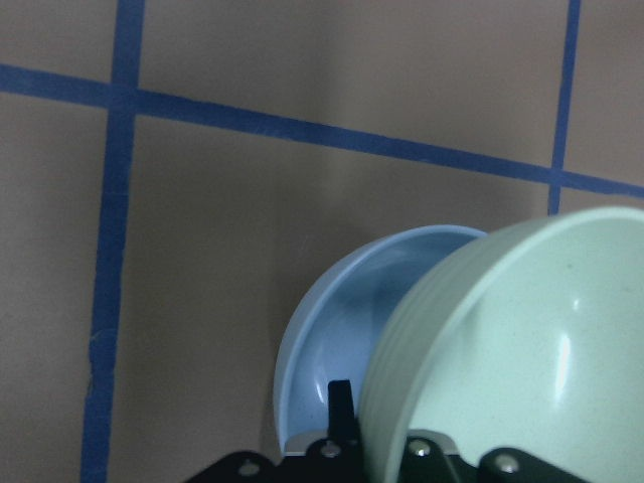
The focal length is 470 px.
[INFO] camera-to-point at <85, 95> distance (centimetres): 17.8
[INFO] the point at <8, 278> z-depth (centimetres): 17.3
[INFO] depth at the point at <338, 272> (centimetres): 16.9
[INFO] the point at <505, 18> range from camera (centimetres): 25.7
